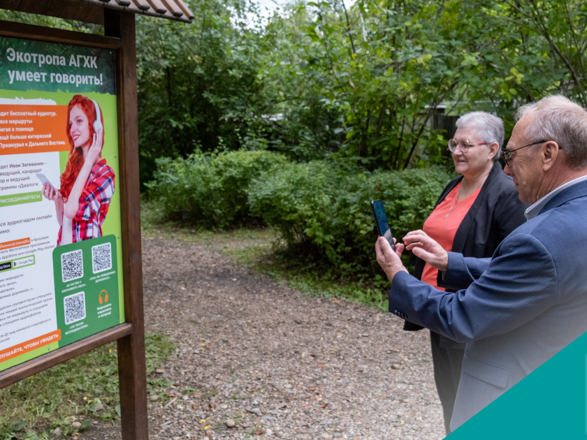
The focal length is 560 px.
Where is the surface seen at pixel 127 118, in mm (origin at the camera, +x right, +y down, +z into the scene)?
(-830, -509, 2830)

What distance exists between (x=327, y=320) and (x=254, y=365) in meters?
1.26

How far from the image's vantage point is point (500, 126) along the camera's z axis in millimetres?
3158

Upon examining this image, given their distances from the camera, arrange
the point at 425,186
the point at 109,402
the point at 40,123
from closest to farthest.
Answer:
the point at 40,123
the point at 109,402
the point at 425,186

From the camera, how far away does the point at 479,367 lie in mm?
1869

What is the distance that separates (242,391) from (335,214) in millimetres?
3085

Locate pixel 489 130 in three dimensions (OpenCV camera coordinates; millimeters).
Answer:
(1087, -494, 3075)

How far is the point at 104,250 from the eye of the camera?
2823 mm

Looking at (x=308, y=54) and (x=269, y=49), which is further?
(x=269, y=49)

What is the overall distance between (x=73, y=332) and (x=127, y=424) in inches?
31.4

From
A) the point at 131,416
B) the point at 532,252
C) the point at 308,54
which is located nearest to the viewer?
the point at 532,252

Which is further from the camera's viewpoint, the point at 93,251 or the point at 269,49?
the point at 269,49

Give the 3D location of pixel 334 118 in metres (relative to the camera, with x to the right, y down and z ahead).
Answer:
(0.70, -1.73, 9.51)

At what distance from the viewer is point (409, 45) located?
6.35 meters

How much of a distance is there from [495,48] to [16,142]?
19.4 feet

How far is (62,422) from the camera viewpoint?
12.0 ft

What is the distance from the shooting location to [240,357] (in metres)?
4.83

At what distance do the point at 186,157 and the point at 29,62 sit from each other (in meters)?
11.7

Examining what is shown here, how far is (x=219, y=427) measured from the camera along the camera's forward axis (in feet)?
12.2

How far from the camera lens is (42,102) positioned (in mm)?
2423

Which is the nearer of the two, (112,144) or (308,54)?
(112,144)

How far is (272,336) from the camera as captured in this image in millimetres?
5321

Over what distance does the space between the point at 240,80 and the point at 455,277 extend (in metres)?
11.1
